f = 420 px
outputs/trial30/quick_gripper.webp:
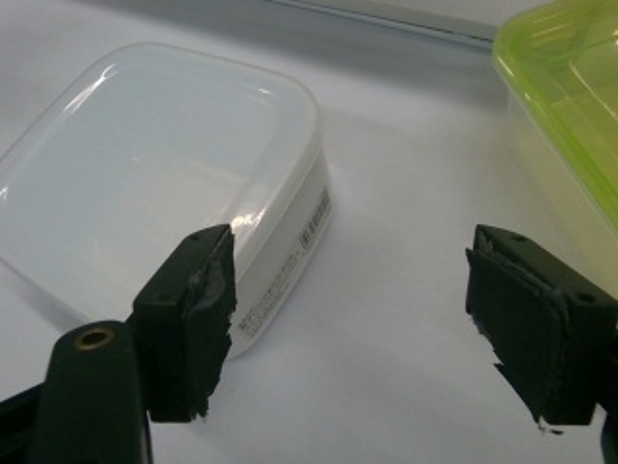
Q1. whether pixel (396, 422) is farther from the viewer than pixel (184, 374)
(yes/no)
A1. yes

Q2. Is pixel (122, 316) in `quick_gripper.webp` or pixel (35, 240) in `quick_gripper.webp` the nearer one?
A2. pixel (122, 316) in `quick_gripper.webp`

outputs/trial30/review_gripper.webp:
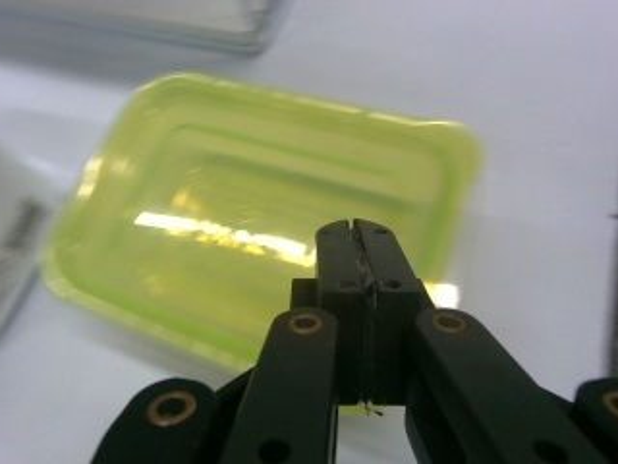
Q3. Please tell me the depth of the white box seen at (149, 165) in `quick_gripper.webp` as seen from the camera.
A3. approx. 15.7 centimeters

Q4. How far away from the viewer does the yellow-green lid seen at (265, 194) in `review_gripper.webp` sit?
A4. approx. 21.1 centimeters

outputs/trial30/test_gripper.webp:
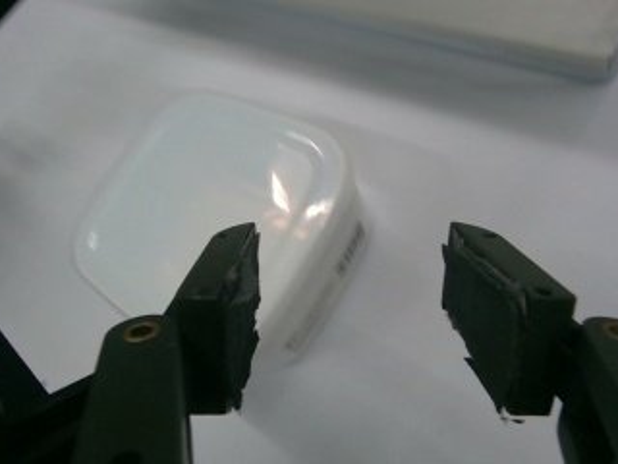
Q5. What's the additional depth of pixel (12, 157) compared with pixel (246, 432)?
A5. approx. 16.5 centimeters

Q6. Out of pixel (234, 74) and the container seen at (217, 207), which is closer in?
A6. the container seen at (217, 207)

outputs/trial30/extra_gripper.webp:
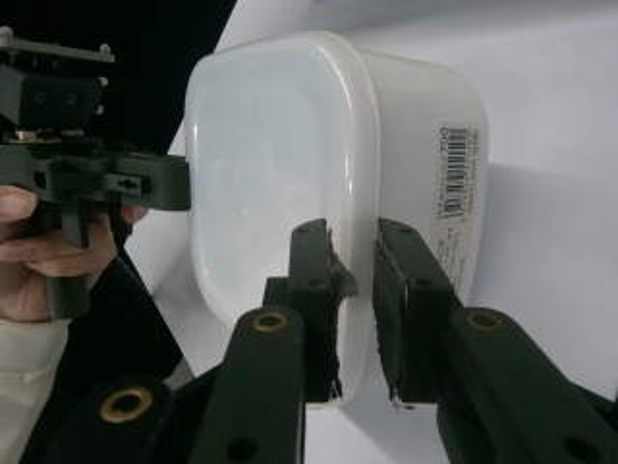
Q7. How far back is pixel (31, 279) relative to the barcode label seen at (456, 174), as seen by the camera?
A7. approx. 14.8 centimeters

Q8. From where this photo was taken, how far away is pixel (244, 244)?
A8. approx. 18.1 centimeters

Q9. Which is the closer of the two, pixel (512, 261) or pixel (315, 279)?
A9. pixel (315, 279)

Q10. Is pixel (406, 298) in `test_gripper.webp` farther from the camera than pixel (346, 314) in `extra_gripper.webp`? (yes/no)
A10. yes

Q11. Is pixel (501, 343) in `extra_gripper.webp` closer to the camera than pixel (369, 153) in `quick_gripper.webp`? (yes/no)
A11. yes

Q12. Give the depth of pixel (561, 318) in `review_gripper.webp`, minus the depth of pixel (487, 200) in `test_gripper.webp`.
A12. -3.4 centimeters

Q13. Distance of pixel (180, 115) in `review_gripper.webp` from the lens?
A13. approx. 20.0 centimeters

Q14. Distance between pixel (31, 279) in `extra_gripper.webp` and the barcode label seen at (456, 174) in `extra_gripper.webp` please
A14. approx. 28.1 centimeters

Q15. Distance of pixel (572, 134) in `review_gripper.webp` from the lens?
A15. approx. 20.6 centimeters

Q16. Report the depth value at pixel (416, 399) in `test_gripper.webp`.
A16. approx. 18.8 centimeters

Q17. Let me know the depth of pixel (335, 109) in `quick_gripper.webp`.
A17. approx. 23.7 centimeters

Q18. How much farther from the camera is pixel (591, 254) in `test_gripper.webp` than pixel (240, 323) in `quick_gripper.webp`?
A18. 3.3 centimeters

